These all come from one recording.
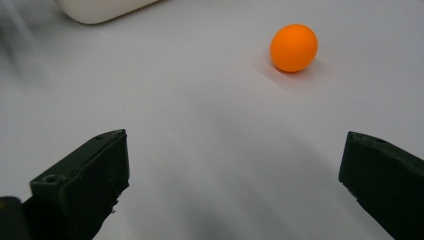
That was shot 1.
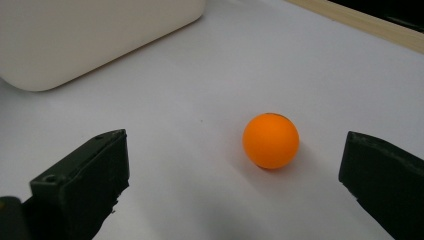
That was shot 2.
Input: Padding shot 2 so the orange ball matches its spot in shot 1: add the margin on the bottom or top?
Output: bottom
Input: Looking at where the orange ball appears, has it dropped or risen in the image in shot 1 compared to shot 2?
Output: risen
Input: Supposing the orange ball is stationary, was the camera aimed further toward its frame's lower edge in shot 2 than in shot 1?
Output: no
